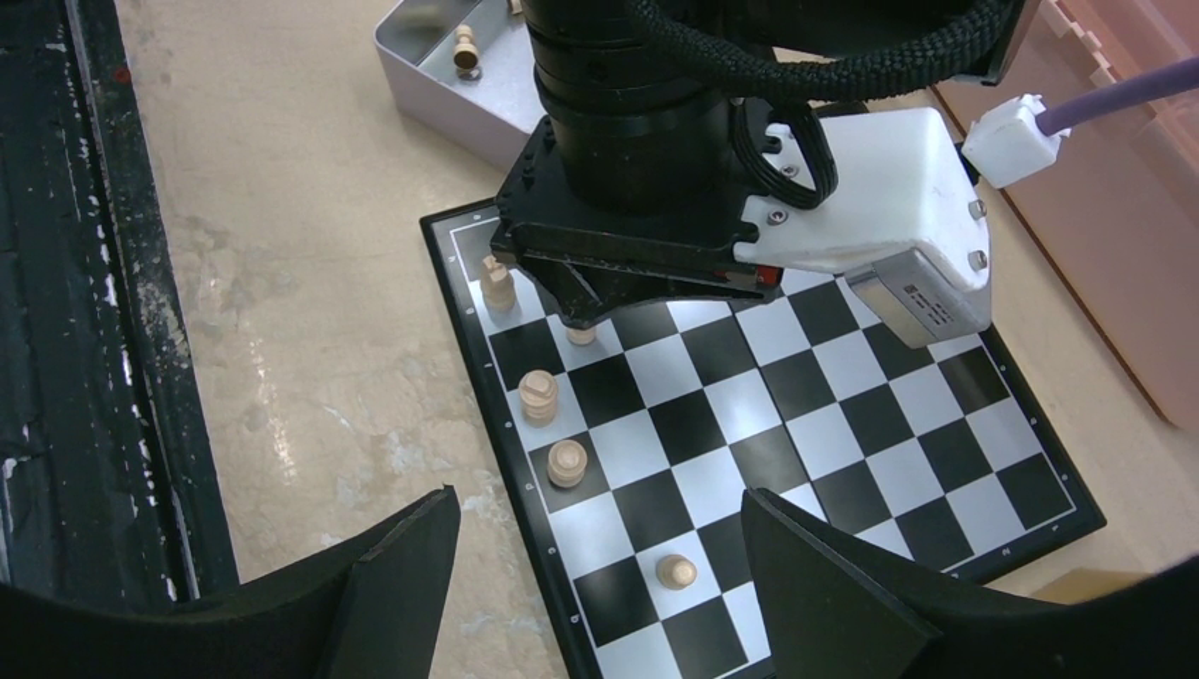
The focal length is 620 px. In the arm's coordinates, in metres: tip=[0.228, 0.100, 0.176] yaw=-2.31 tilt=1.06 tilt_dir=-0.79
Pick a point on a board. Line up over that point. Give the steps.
Board: at (849, 410)
Going straight down, the gripper lands at: (572, 525)
Error right in the picture ≈ 0.144 m
Error up in the picture ≈ 0.057 m
Picture right, in the arm's axes = (cos(yaw), sin(yaw)) = (cos(-2.31), sin(-2.31)) = (-0.674, -0.739)
Picture up, in the arm's axes = (-sin(yaw), cos(yaw)) = (0.739, -0.674)
Move = error right · picture right + error up · picture up = 0.144 · (-0.674, -0.739) + 0.057 · (0.739, -0.674) = (-0.055, -0.145) m
Goal = tip + move = (0.228, 0.100) + (-0.055, -0.145) = (0.173, -0.045) m
Length of the move = √((-0.055)² + (-0.145)²) = 0.155 m
Already lined up (within 0.02 m)? 0.155 ≥ 0.02, so no
